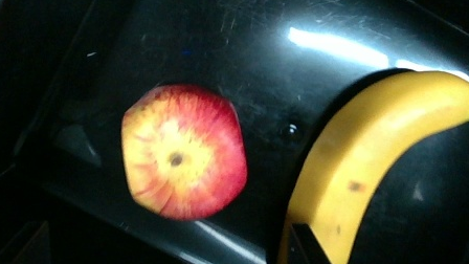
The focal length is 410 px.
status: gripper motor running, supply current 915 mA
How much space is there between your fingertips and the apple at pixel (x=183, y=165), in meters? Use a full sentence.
The gap between the jaw tips and the apple at pixel (x=183, y=165) is about 0.044m.
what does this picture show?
a red and yellow apple and a yellow banana are lying on a shiny black surface.
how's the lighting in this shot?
dim, with some bright glare
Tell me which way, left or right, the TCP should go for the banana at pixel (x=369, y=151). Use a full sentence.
From the hand's current position, the banana at pixel (x=369, y=151) is to the right.
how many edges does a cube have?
12 edges
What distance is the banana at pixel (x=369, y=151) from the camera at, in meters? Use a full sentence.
The distance from the camera to the banana at pixel (x=369, y=151) comes out to 0.226m.
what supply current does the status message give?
915 mA
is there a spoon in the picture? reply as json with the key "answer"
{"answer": "no"}
